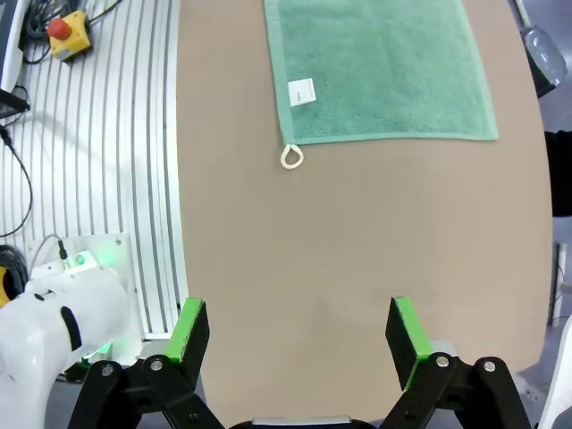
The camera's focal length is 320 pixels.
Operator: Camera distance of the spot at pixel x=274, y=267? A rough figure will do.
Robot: 393 mm
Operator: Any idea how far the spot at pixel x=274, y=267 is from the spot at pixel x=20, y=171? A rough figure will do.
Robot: 549 mm
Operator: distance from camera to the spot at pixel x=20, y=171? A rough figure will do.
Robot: 486 mm
